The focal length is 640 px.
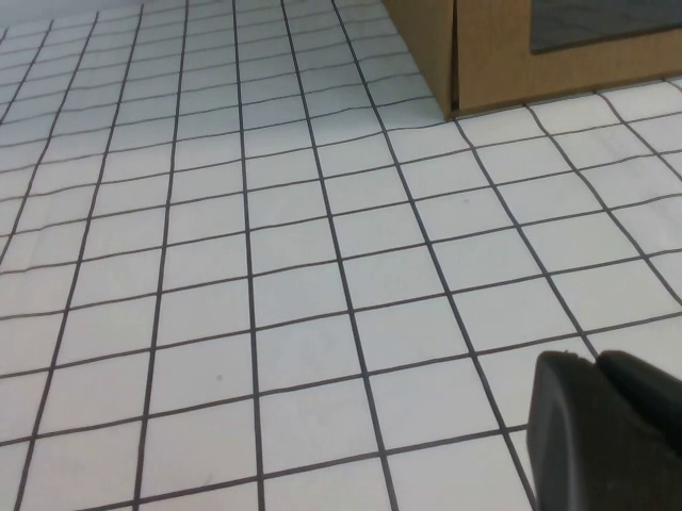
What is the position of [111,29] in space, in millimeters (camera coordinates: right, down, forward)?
(-223, -235, 652)

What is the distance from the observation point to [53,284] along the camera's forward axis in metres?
0.354

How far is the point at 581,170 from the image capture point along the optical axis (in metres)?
0.374

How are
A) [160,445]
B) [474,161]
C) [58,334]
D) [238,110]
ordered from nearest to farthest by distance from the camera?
[160,445]
[58,334]
[474,161]
[238,110]

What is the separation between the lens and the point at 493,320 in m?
0.295

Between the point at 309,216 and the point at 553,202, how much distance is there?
136 millimetres

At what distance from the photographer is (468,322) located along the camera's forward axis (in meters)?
0.297

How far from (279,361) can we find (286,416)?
1.21 inches

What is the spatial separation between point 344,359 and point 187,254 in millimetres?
122

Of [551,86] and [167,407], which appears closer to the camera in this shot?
[167,407]

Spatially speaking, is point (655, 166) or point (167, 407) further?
point (655, 166)

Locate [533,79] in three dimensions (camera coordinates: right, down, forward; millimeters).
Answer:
(130, -121, 424)

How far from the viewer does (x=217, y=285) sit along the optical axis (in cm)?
33.7

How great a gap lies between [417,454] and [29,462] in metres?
0.158

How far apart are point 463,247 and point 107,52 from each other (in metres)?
0.429

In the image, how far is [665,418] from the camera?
91 mm

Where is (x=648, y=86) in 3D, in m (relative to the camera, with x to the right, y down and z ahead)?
(0.210, -0.119, 0.437)

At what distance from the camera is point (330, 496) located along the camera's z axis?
0.240m

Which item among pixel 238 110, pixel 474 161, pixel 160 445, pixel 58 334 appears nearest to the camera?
pixel 160 445

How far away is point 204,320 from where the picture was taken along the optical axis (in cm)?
31.8

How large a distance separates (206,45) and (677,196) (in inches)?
16.51

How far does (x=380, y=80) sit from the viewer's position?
1.623ft
